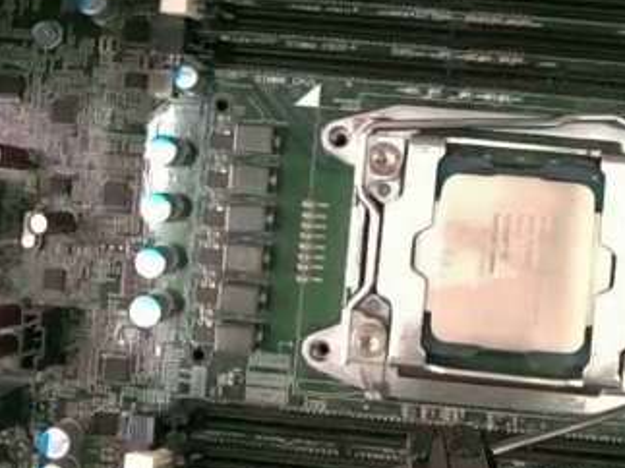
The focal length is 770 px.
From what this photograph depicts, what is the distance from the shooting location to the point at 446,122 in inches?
7.63

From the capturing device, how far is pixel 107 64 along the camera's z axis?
20.9cm

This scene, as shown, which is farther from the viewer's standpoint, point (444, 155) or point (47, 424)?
point (47, 424)

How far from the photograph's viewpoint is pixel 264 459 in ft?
0.673

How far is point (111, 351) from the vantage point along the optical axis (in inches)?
8.37

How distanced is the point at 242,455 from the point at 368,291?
0.053 m

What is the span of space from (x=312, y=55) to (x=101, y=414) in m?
0.109

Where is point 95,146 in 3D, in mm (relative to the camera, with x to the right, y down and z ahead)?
(-57, -24, 211)

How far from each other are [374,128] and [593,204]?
58 mm

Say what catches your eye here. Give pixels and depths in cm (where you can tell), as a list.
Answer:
- thin wire lever [571, 426]
- cpu [513, 262]: 18.9 cm

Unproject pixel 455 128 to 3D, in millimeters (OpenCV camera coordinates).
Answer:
(37, -27, 194)

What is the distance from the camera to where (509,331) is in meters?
0.190

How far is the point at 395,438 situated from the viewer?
0.655ft

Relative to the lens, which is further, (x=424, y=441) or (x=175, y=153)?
(x=175, y=153)

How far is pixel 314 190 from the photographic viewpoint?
7.98 inches

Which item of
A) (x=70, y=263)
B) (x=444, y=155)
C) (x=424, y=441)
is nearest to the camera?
(x=424, y=441)

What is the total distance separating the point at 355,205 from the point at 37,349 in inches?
3.48

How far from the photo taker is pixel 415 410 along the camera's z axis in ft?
0.658
